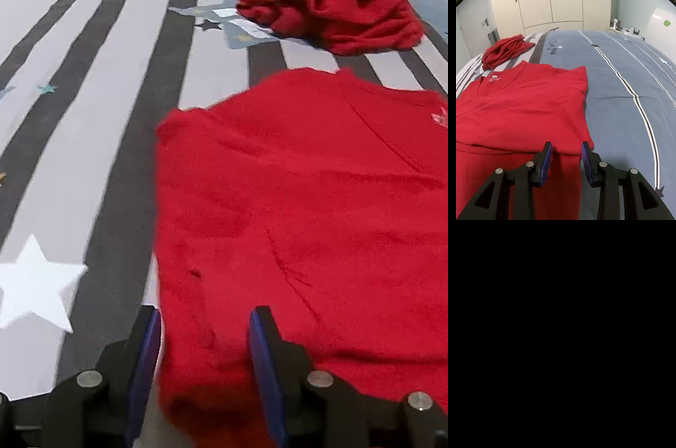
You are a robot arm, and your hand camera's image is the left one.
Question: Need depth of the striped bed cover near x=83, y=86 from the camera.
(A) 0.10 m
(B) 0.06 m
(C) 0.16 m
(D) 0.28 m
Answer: D

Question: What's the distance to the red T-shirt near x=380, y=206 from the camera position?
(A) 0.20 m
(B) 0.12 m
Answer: A

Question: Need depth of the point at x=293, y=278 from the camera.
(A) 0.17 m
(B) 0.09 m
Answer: A

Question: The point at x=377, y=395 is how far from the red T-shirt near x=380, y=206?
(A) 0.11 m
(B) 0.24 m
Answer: A

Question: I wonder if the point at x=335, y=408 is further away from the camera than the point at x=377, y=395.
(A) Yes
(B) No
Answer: B

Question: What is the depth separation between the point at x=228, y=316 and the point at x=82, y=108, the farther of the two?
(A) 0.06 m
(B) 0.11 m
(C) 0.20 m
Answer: B

